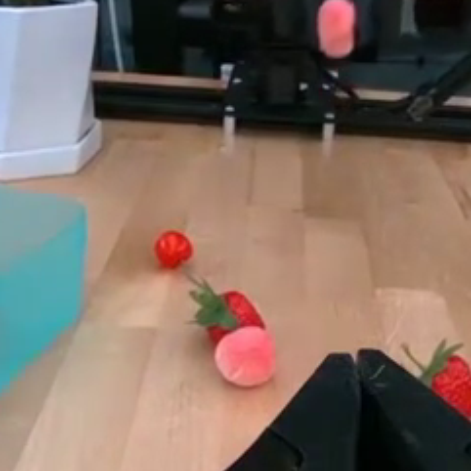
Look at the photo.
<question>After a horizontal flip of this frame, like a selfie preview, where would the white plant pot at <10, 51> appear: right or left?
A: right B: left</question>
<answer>A: right</answer>
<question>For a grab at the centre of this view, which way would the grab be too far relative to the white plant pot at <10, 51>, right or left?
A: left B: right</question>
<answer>B: right</answer>
